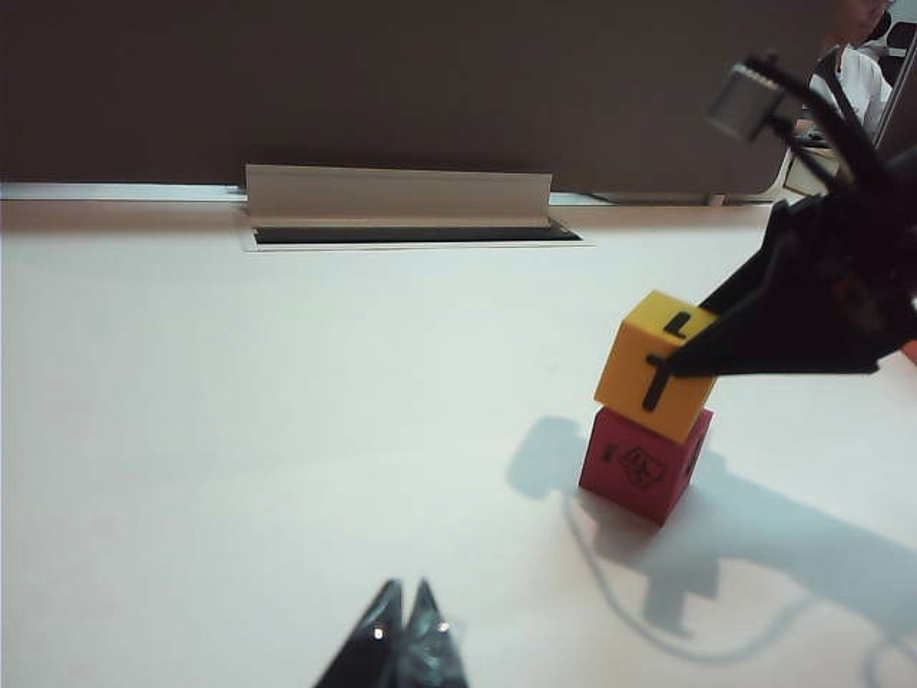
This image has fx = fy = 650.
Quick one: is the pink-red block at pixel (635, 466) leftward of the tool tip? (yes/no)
no

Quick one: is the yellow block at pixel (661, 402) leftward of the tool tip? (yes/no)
no

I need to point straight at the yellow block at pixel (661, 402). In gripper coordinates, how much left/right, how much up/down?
4.0 in right, 4.0 in down

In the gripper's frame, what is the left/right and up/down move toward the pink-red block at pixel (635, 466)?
3.7 in right, 5.7 in down

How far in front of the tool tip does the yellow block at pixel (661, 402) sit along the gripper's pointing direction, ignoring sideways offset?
8.1 in

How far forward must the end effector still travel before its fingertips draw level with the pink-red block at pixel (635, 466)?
8.2 in

